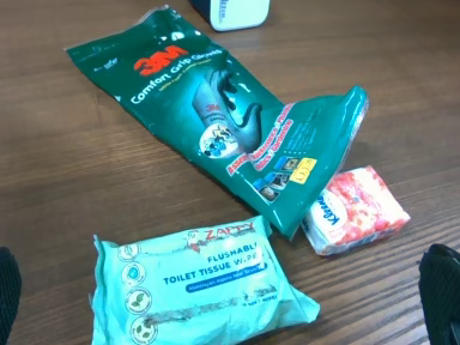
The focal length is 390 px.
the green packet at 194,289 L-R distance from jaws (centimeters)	left by 1.4
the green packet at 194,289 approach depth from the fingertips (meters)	0.088
